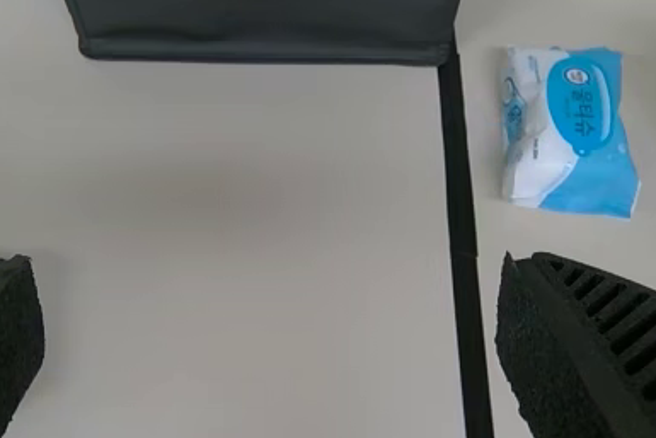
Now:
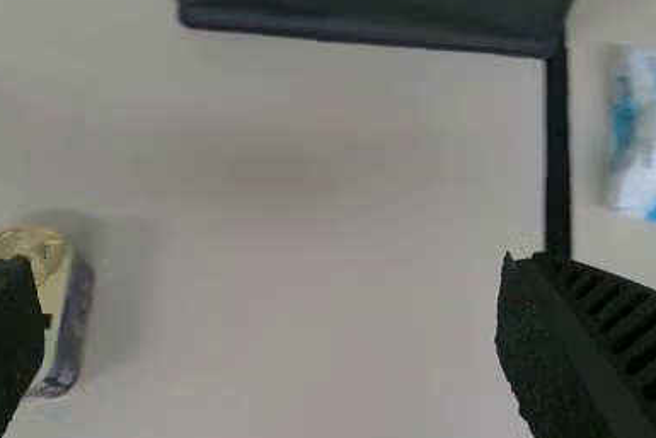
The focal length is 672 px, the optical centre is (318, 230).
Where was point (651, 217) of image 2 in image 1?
[544, 205]
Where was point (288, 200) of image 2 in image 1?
[203, 219]
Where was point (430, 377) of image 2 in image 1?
[353, 376]
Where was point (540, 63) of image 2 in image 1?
[434, 70]
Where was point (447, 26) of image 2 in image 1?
[343, 41]
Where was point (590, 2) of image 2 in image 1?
[475, 11]
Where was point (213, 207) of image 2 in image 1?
[129, 232]
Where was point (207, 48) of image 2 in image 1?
[112, 78]
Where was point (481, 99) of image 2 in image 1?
[381, 108]
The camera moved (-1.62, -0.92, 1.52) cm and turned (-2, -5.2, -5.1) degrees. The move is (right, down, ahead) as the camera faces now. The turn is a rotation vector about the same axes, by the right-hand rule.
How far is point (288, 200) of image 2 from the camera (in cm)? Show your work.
Match in image 1: (203, 219)
Lens distortion: small
With the camera's turn undone = (203, 219) rotated by (2, 5.2, 5.1) degrees = (267, 188)
Parallax in x = 267 − 288 = -21 px
Pixels from centre = 267 − 318 = -51 px
Depth = (focal length × move right − pixels from centre × move ahead) / parallax = (672 × (-1.62) − (-51) × 1.52) / (-21) = (-1088.64 − (-77.52)) / (-21) = -1011.12 / (-21) = 48.1 cm
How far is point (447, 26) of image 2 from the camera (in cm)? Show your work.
Match in image 1: (343, 41)
Lens distortion: small
With the camera's turn undone = (343, 41) rotated by (2, 5.2, 5.1) degrees = (423, 19)
Parallax in x = 423 − 447 = -24 px
Pixels from centre = 423 − 318 = 105 px
Depth = (focal length × move right − pixels from centre × move ahead) / parallax = (672 × (-1.62) − 105 × 1.52) / (-24) = (-1088.64 − 159.6) / (-24) = -1248.24 / (-24) = 52.0 cm
